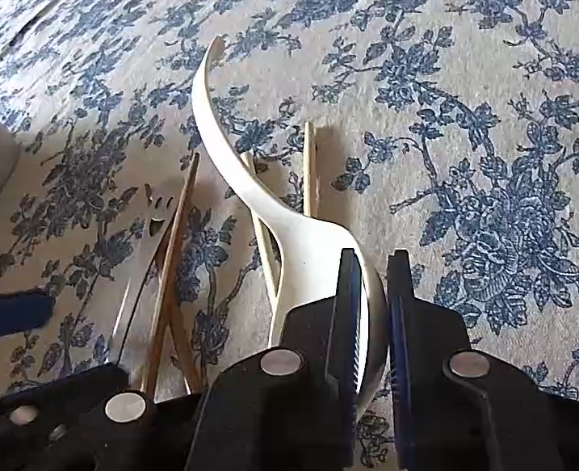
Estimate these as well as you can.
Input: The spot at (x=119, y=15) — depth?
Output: Looks like 38.0 centimetres.
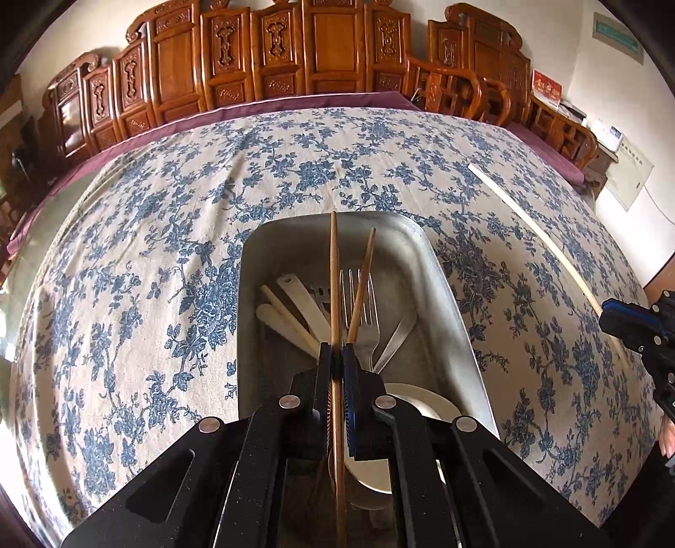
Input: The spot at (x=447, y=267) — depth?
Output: Looks like 22.2 centimetres.
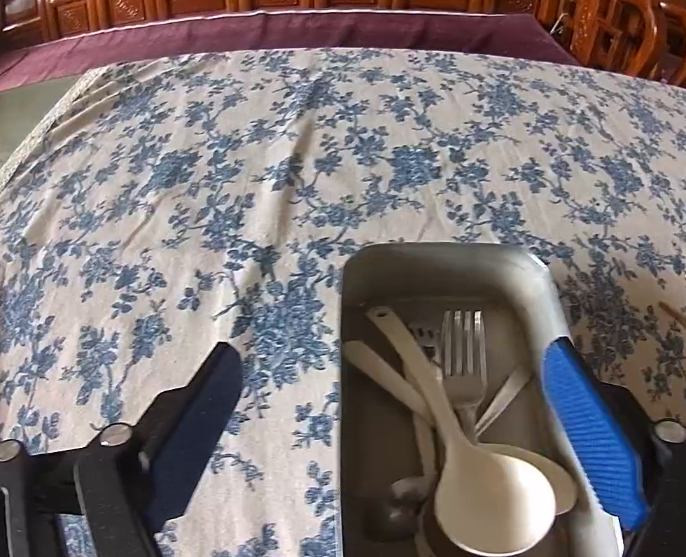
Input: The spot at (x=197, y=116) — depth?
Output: Looks like 43.9 centimetres.
